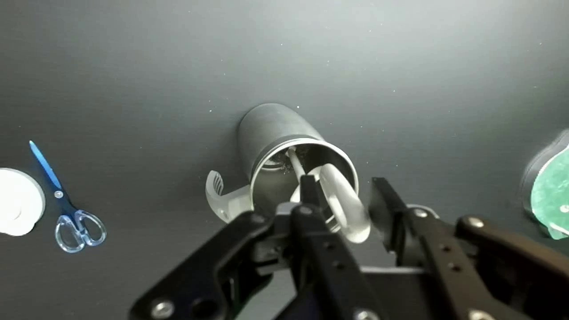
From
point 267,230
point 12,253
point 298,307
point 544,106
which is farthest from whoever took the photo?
point 544,106

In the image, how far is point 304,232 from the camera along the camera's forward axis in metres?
0.11

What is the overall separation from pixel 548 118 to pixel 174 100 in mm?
587

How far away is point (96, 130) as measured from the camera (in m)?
0.43

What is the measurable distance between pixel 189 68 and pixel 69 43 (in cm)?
14.3

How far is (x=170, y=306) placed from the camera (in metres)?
0.08

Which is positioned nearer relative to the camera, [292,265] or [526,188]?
[292,265]

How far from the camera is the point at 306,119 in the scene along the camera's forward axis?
0.47m

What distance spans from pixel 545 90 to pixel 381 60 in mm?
283

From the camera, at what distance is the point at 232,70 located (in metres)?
0.44

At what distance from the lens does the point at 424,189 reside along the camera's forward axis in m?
0.53

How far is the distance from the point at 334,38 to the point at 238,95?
15.3 cm

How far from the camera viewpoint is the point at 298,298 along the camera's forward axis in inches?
3.43

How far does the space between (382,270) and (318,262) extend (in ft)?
0.07

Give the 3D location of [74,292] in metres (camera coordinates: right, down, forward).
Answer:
(-0.316, 0.196, 0.488)

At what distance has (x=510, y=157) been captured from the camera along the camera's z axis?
54.2cm

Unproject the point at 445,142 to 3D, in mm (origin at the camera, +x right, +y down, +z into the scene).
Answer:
(252, -30, 517)

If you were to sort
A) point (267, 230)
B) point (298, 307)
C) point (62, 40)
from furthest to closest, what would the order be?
point (62, 40) → point (267, 230) → point (298, 307)

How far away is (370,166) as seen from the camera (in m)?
0.51

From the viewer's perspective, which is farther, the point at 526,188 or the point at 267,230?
the point at 526,188

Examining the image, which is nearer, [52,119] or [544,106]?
[52,119]

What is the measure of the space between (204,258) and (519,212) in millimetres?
650

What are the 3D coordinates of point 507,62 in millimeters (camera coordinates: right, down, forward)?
(337, -152, 497)
